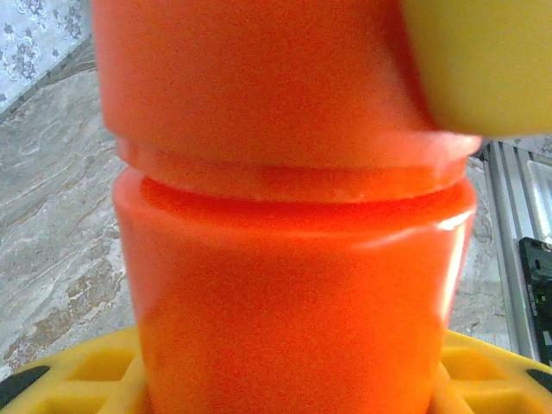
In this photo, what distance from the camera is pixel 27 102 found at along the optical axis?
0.471 meters

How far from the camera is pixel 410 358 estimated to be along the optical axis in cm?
5.3

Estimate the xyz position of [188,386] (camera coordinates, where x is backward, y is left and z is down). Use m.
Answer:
(-0.054, 0.015, 0.029)

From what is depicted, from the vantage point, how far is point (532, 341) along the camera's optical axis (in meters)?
0.414

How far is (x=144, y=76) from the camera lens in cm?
4.4

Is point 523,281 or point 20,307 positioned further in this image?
point 523,281

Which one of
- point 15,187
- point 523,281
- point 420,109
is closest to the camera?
point 420,109

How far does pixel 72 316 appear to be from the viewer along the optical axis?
33.4 centimetres

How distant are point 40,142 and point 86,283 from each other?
215 mm

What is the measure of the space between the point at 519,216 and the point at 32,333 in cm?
66.0

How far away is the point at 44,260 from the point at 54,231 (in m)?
0.036

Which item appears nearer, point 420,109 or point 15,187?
point 420,109

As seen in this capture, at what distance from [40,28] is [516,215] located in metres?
0.767

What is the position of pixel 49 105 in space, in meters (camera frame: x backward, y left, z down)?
(-0.475, 0.327, -0.145)

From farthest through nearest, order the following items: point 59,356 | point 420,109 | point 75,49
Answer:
point 75,49 > point 59,356 > point 420,109

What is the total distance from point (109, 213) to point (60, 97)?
0.727 ft

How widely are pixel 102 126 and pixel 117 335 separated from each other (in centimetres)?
47.6

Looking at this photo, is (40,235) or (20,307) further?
(40,235)

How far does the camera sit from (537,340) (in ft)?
1.362

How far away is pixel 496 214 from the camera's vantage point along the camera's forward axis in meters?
0.527

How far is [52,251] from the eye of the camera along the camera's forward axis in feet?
1.198

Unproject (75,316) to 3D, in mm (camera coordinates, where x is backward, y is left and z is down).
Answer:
(-334, 204, 108)

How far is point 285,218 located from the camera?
45 mm
